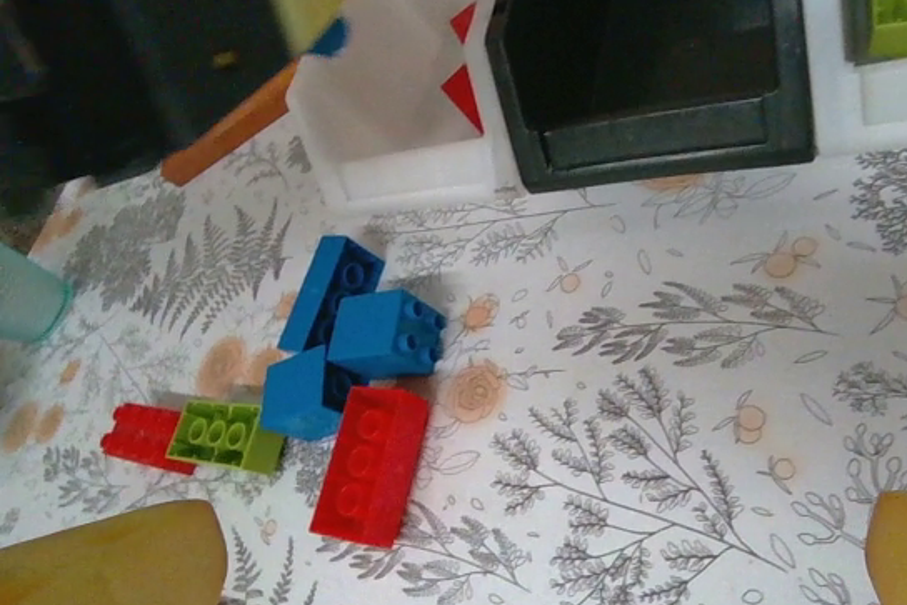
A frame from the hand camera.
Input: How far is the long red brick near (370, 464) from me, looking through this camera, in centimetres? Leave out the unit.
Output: 27.3
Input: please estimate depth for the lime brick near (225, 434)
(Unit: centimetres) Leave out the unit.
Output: 32.8
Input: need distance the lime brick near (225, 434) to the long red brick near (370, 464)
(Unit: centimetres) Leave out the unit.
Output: 10.3
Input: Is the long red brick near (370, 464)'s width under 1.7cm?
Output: no
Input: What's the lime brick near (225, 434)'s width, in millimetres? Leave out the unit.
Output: 32
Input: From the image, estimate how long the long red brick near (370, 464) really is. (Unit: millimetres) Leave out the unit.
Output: 64
